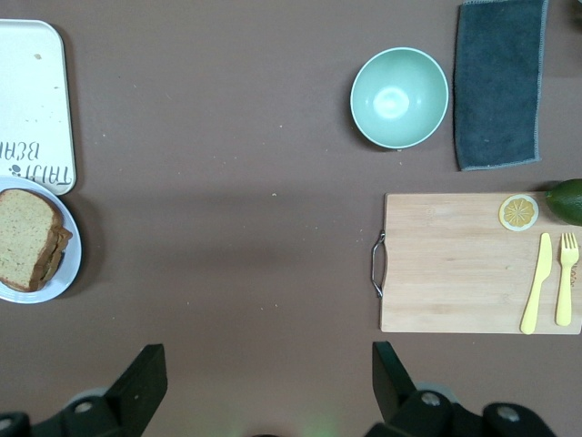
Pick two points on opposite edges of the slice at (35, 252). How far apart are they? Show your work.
Actual size: about 15.4 cm
Opposite edges: (35, 193), (35, 290)
Apparent size = 290 - 193 = 97 px
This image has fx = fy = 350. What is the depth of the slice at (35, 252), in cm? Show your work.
Depth = focal length * actual size / apparent size = 350 * 15.4 / 97 = 55.6 cm
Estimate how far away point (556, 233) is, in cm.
55.3
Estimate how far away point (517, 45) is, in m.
0.504
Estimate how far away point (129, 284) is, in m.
0.622
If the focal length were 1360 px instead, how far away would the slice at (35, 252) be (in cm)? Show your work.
Depth = focal length * actual size / apparent size = 1360 * 15.4 / 97 = 215.9 cm
